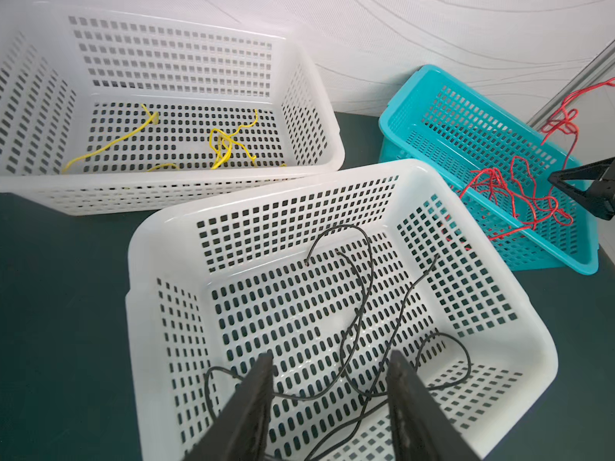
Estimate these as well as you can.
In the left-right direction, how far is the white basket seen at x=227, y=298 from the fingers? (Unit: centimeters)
11.6 centimeters left, more or less.

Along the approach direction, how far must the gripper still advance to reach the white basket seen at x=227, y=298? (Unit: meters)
Around 0.164 meters forward.

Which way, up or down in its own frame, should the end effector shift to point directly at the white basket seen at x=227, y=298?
It's down.

